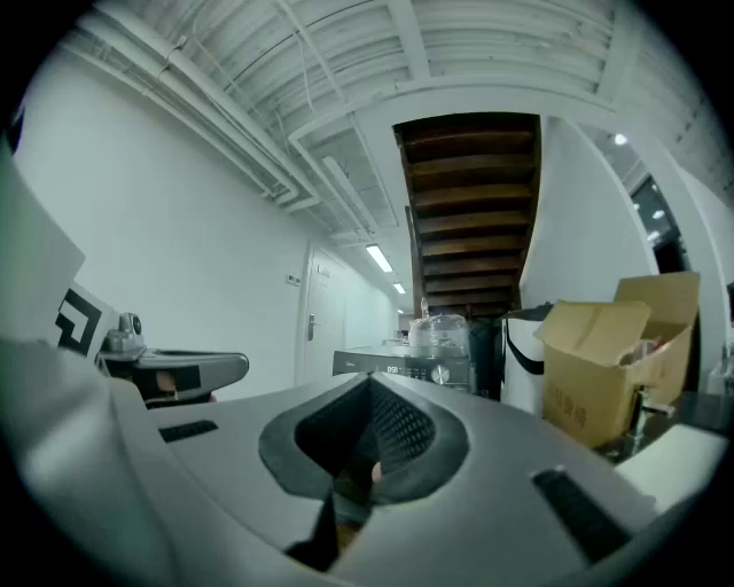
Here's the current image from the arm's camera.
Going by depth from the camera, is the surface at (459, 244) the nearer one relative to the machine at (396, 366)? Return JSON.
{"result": false}
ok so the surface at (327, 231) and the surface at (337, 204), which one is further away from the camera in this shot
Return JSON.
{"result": "surface at (327, 231)"}
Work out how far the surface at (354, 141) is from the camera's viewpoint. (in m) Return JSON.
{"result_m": 1.31}
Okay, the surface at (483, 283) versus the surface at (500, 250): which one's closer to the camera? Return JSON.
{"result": "surface at (500, 250)"}
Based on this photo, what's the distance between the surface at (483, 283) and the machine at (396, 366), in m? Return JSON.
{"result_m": 1.91}
